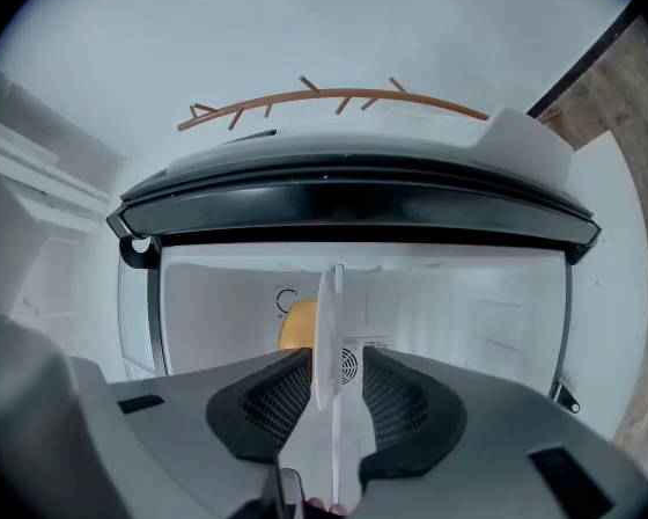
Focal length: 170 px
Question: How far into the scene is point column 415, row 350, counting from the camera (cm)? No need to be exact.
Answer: Around 29 cm.

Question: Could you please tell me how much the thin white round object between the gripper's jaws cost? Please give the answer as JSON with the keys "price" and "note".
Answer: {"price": null, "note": "The price can't be told from the photo."}

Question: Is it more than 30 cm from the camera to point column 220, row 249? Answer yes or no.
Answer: No

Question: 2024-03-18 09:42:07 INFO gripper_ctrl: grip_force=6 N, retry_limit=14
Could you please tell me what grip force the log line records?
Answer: 6 N

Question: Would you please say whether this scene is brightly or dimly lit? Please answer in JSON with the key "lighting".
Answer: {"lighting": "bright"}

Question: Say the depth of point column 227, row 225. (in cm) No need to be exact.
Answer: Depth: 11 cm.

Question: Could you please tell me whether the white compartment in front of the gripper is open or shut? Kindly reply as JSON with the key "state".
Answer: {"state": "open"}

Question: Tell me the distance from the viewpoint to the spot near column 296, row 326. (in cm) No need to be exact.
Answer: The camera is 18 cm from the spot near column 296, row 326.

